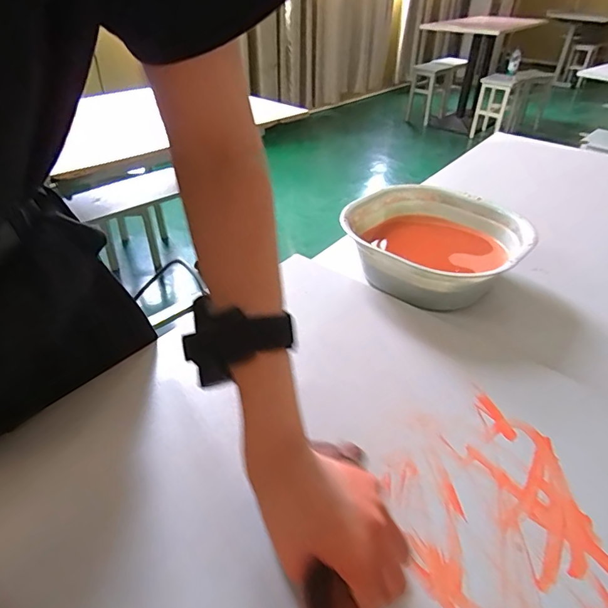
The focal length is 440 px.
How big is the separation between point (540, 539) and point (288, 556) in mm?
202

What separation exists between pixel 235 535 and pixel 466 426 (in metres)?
0.229

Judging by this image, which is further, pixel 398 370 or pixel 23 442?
pixel 398 370

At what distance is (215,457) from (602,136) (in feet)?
8.493

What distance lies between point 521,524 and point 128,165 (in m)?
1.071

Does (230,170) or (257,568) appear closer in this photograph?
(230,170)

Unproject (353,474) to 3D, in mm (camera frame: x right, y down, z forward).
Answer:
(33, 114, 297)

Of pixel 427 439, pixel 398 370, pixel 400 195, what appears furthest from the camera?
pixel 400 195

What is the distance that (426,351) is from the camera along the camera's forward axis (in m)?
0.499

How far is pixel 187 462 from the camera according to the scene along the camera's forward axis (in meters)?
0.386

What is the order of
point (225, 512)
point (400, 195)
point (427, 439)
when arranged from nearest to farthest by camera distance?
point (225, 512) → point (427, 439) → point (400, 195)

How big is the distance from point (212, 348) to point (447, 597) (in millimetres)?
240

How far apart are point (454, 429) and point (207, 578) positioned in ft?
0.806

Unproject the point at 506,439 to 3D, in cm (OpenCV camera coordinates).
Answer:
(18.8, 12.5, 41.3)

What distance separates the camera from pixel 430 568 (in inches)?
12.71

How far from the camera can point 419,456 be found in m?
0.399

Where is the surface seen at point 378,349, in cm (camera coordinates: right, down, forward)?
(8.4, 5.1, 50.0)

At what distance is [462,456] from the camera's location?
397 millimetres

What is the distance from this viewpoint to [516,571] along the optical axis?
0.323 m

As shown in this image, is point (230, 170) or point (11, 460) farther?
point (11, 460)

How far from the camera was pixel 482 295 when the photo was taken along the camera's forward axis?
608mm

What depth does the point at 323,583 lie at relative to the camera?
0.262 meters

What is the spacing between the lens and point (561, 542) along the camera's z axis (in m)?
0.337
